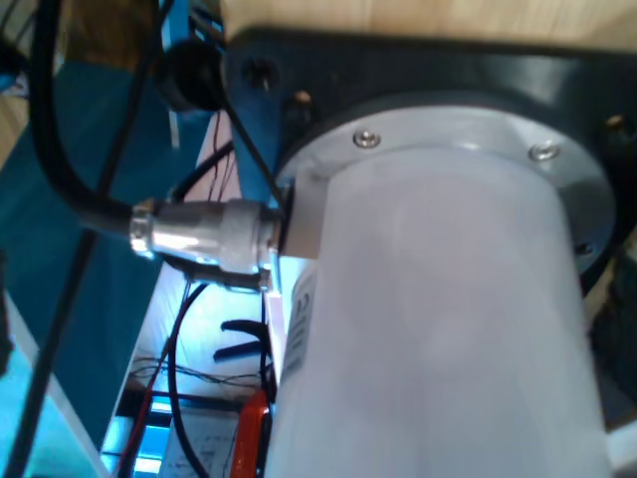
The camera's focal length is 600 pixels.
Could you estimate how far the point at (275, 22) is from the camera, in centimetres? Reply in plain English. The point at (275, 22) lies at roughly 17.9 cm from the camera.
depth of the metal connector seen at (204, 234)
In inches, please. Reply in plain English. In camera coordinates, the metal connector seen at (204, 234) has a depth of 7.7 in.
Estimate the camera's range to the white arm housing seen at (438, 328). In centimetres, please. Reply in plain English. Looking through the camera, the white arm housing seen at (438, 328) is about 14.5 cm away.
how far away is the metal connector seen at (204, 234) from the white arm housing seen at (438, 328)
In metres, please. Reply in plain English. Between the white arm housing seen at (438, 328) and the metal connector seen at (204, 234), the distance is 0.087 m.
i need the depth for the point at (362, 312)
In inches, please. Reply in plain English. Relative to the camera, the point at (362, 312) sits at a depth of 6.1 in.
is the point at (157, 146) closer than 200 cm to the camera yes
